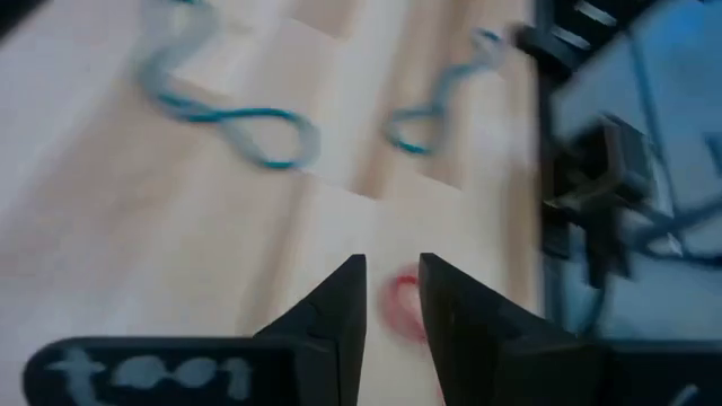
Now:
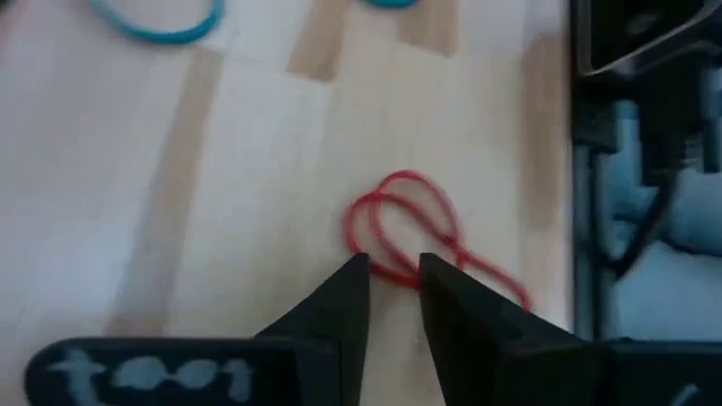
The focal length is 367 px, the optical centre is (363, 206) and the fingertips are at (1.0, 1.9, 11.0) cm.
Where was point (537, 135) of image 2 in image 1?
[515, 242]
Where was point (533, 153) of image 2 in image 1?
[511, 254]
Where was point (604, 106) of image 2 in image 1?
[561, 226]
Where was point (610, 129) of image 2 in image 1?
[565, 241]
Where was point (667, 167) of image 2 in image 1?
[602, 275]
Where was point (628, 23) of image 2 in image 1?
[568, 173]
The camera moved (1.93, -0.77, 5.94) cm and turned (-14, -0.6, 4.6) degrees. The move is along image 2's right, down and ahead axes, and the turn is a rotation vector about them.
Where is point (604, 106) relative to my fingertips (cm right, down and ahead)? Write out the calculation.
Match in image 1: (561, 226)
Lens distortion: small
Corrected for the turn = (561, 226) rotated by (14, 0.6, -4.6) degrees = (568, 119)
Disparity in x = 568 − 604 = -36 px
Pixels from centre = 568 − 363 = 205 px
Depth = (focal length × move right − pixels from centre × move ahead) ÷ disparity = (367 × 1.93 − 205 × 5.94) ÷ (-36) = (708.31 − 1217.7) ÷ (-36) = -509.39 ÷ (-36) = 14.1 cm
Right of the camera = (x − centre x) × depth ÷ focal length = (604 − 363) × 14.1 ÷ 367 = 9.3 cm
Down from the camera = (y − centre y) × depth ÷ focal length = (106 − 206) × 14.1 ÷ 367 = -3.8 cm
From the fingertips = (right, down, depth) − fingertips = (9.3, -3.8, 14.1) − (1.0, 1.9, 11.0) = (8.3, -5.7, 3.1) cm
Between the fingers? no
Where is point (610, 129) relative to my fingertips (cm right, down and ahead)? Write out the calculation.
Match in image 1: (565, 241)
Lens distortion: small
Corrected for the turn = (565, 241) rotated by (14, 0.6, -4.6) degrees = (571, 134)
Disparity in x = 571 − 610 = -39 px
Pixels from centre = 571 − 363 = 208 px
Depth = (focal length × move right − pixels from centre × move ahead) ÷ disparity = (367 × 1.93 − 208 × 5.94) ÷ (-39) = (708.31 − 1235.52) ÷ (-39) = -527.21 ÷ (-39) = 13.5 cm
Right of the camera ≈ 9.2 cm
Down from the camera ≈ -2.9 cm
From the fingertips = (right, down, depth) − fingertips = (9.2, -2.9, 13.5) − (1.0, 1.9, 11.0) = (8.2, -4.8, 2.5) cm
Between the fingers? no
